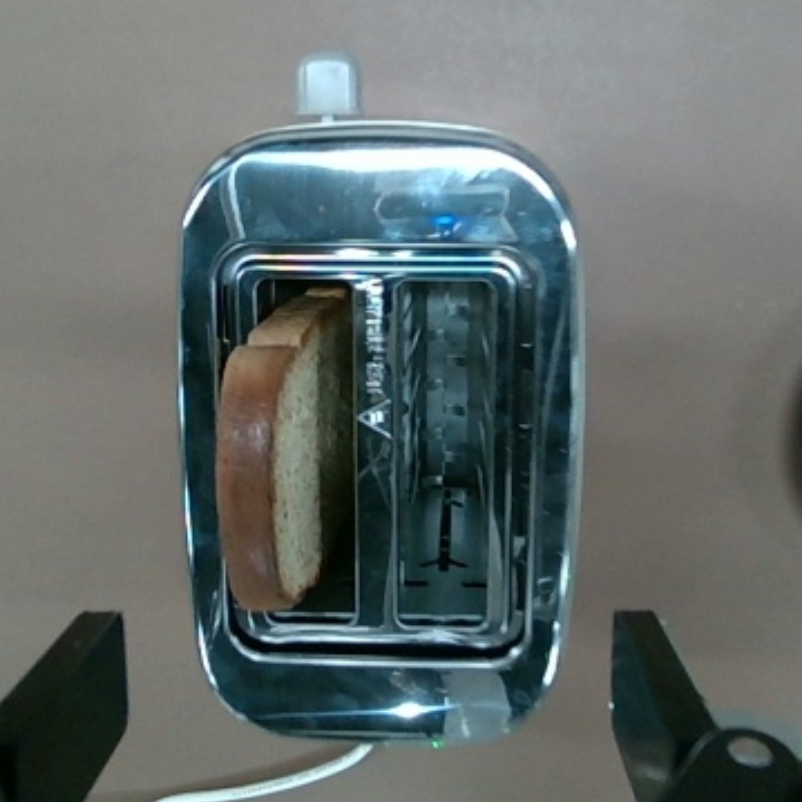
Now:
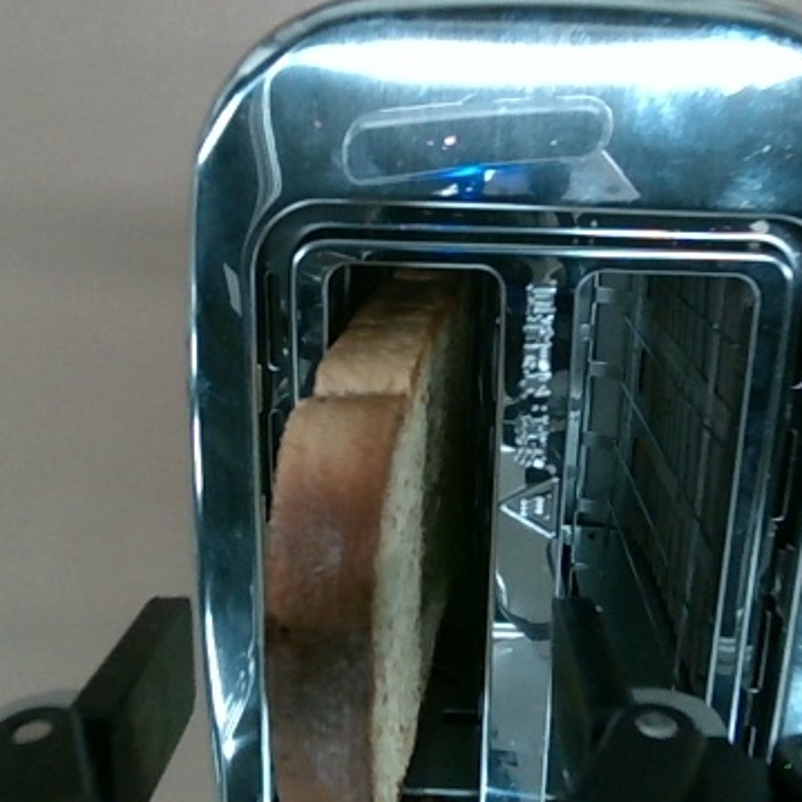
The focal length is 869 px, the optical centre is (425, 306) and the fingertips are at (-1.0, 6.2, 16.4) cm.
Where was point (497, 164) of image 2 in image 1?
[345, 221]
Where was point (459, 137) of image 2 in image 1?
[325, 206]
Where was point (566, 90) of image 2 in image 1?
[381, 181]
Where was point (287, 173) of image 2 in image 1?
[233, 227]
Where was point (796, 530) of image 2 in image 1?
[529, 428]
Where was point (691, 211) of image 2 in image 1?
[454, 243]
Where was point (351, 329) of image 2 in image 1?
[271, 317]
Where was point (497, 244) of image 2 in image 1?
[350, 266]
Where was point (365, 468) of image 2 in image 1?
[269, 378]
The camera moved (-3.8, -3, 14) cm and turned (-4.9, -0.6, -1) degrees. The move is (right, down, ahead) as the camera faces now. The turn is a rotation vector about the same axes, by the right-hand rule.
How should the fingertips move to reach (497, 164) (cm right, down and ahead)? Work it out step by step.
Match in image 1: (345, 221)
Lens distortion: small
Without the rotation = (345, 221) rotated by (4.9, 0.6, 1) degrees = (355, 144)
Shift in x = 355 − 497 = -142 px
Pixels from centre = 355 − 425 = -70 px
Depth = (focal length × move right − pixels from centre × move ahead) ÷ shift = (869 × (-3.8) − (-70) × 14) ÷ (-142) = (-3302.2 − (-980)) ÷ (-142) = -2322.2 ÷ (-142) = 16.4 cm
Right of the camera = (x − centre x) × depth ÷ focal length = (497 − 425) × 16.4 ÷ 869 = 1.4 cm
Down from the camera = (y − centre y) × depth ÷ focal length = (164 − 306) × 16.4 ÷ 869 = -2.7 cm
From the fingertips = (right, down, depth) − fingertips = (1.4, -2.7, 16.4) − (-1.0, 6.2, 16.4) = (2.4, -8.9, 0.0) cm
Between the fingers? no
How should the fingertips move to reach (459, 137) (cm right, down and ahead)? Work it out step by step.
Match in image 1: (325, 206)
Lens distortion: small
Without the rotation = (325, 206) rotated by (4.9, 0.6, 1) degrees = (335, 128)
Shift in x = 335 − 459 = -124 px
Pixels from centre = 335 − 425 = -90 px
Depth = (focal length × move right − pixels from centre × move ahead) ÷ shift = (869 × (-3.8) − (-90) × 14) ÷ (-124) = (-3302.2 − (-1260)) ÷ (-124) = -2042.2 ÷ (-124) = 16.5 cm
Right of the camera = (x − centre x) × depth ÷ focal length = (459 − 425) × 16.5 ÷ 869 = 0.6 cm
Down from the camera = (y − centre y) × depth ÷ focal length = (137 − 306) × 16.5 ÷ 869 = -3.2 cm
From the fingertips = (right, down, depth) − fingertips = (0.6, -3.2, 16.5) − (-1.0, 6.2, 16.4) = (1.6, -9.4, 0.1) cm
Between the fingers? no
